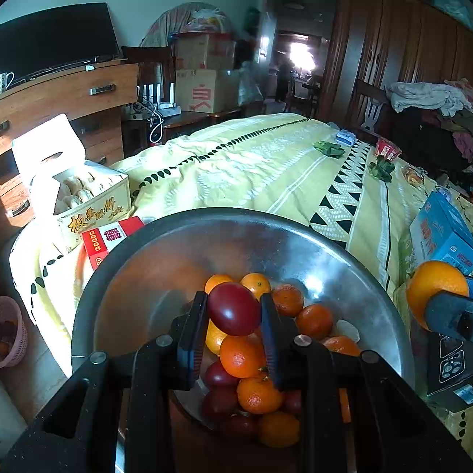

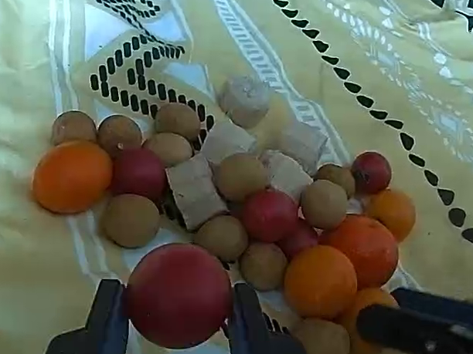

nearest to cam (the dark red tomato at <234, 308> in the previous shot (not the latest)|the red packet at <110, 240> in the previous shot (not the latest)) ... the dark red tomato
